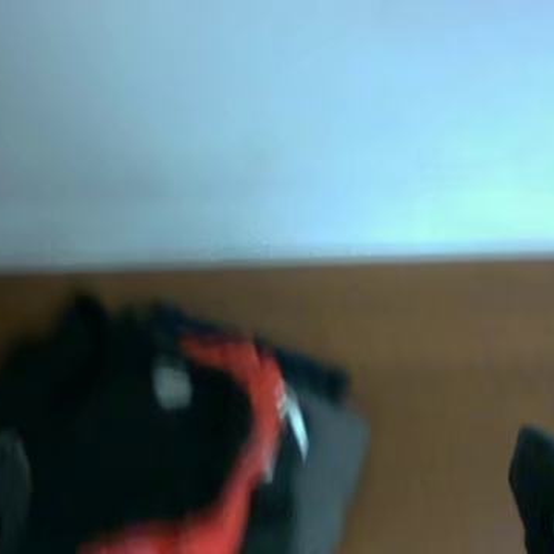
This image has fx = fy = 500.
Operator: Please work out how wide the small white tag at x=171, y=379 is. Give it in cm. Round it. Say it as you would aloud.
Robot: Three centimetres
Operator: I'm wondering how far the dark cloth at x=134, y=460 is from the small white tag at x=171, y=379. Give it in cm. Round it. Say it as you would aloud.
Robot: Six centimetres
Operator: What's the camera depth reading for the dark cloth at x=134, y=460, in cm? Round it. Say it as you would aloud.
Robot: Thirty-three centimetres
